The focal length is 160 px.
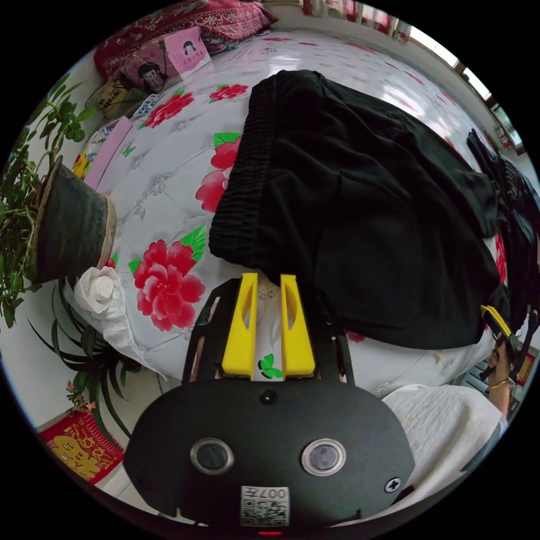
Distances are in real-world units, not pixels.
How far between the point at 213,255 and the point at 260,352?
11.3 centimetres

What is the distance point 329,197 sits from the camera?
0.136 meters

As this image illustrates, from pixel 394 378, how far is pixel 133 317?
36.8 cm

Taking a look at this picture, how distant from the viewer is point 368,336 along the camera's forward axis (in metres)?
0.143

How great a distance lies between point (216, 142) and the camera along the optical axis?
0.162 metres

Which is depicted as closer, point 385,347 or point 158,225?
point 385,347

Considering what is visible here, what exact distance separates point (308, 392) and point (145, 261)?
229mm

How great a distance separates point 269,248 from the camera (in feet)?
0.484

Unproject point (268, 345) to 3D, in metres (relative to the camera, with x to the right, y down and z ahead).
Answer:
(-0.004, 0.073, 0.155)

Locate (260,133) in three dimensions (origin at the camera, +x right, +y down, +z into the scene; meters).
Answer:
(-0.013, -0.175, 0.148)

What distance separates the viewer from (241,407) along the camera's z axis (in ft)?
0.138

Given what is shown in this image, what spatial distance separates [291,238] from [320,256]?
1.29 inches

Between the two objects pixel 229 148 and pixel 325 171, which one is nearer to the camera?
pixel 325 171

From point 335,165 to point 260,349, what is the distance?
8.65 inches

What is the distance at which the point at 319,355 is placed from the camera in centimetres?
6.6

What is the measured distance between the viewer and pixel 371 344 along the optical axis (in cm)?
14.7

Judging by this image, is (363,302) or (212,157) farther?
(212,157)

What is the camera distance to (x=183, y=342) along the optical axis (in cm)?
16.2

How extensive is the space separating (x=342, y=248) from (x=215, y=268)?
13.0 centimetres

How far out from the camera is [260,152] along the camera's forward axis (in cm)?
15.0

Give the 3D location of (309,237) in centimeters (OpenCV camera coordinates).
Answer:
(3.7, -3.6, 14.8)
